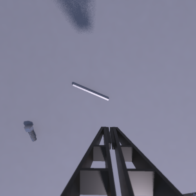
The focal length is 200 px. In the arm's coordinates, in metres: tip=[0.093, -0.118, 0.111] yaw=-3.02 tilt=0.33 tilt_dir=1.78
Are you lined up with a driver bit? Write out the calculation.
Driver bit: pixel (90, 91)
Going straight down, the gripper lands at: (102, 72)
Gap right in the image ≈ -0.012 m
Gap up in the image ≈ -0.021 m
Image right, in the arm's axes = (cos(yaw), sin(yaw)) = (cos(-3.02), sin(-3.02)) = (-0.993, -0.121)
Image up, in the arm's axes = (-sin(yaw), cos(yaw)) = (0.121, -0.993)
Move = gap right × image right + gap up × image up = -0.012 × (-0.993, -0.121) + (-0.021) × (0.121, -0.993) = (0.009, 0.022) m
Target = tip + move = (0.093, -0.118) + (0.009, 0.022) = (0.102, -0.096) m
Distance to move = √(0.009² + 0.022²) = 0.024 m
Lined up (within 0.02 m)? 0.024 ≥ 0.02, so no
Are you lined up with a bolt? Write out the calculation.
Bolt: pixel (30, 131)
Going straight down, the gripper lands at: (102, 72)
Gap right in the image ≈ -0.081 m
Gap up in the image ≈ -0.074 m
Image right, in the arm's axes = (cos(yaw), sin(yaw)) = (cos(-3.02), sin(-3.02)) = (-0.993, -0.121)
Image up, in the arm's axes = (-sin(yaw), cos(yaw)) = (0.121, -0.993)
Move = gap right × image right + gap up × image up = -0.081 × (-0.993, -0.121) + (-0.074) × (0.121, -0.993) = (0.071, 0.083) m
Target = tip + move = (0.093, -0.118) + (0.071, 0.083) = (0.164, -0.035) m
Distance to move = √(0.071² + 0.083²) = 0.109 m
Lined up (within 0.02 m)? 0.109 ≥ 0.02, so no
